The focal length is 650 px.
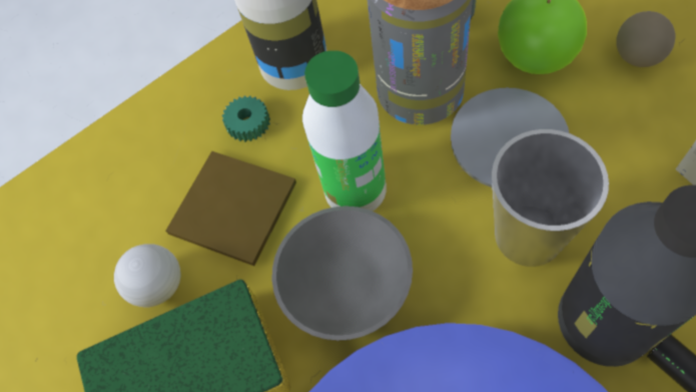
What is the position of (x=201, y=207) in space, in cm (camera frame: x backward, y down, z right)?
(-48.6, 0.8, -10.8)

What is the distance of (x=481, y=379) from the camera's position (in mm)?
405

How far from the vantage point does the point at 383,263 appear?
1.482 ft

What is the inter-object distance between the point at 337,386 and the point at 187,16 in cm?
133.1

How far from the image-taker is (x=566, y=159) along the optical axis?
1.331 feet

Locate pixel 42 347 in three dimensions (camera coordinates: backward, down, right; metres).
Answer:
(-0.458, 0.104, -0.210)

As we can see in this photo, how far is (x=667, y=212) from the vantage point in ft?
0.918

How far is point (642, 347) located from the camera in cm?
36.4

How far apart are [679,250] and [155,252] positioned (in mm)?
318

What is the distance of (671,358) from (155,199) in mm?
376

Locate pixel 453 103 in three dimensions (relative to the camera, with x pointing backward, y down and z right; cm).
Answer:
(-49.0, -7.0, 8.0)

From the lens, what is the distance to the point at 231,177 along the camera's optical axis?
0.495 m

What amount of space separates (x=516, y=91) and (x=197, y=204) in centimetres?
26.1

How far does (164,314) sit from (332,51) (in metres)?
0.200

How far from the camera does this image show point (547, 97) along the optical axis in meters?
0.506

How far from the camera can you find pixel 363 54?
544mm

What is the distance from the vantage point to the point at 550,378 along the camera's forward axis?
1.295 feet
